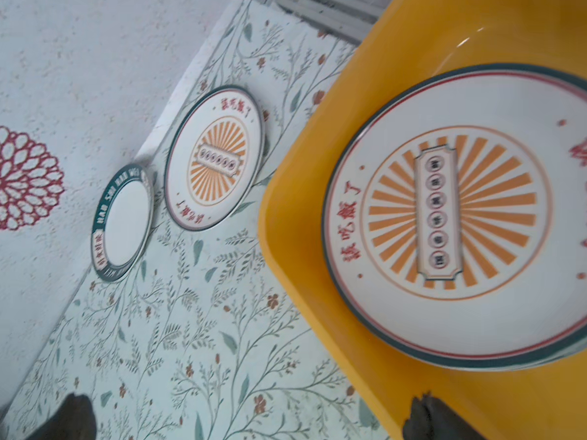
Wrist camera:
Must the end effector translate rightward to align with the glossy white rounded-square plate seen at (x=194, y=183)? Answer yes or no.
no glossy white rounded-square plate in this image

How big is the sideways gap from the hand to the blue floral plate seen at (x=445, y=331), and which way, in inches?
not in view

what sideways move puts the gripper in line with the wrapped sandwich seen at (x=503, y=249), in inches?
not in view

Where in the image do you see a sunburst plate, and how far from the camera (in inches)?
(x=489, y=217), 8.1 in

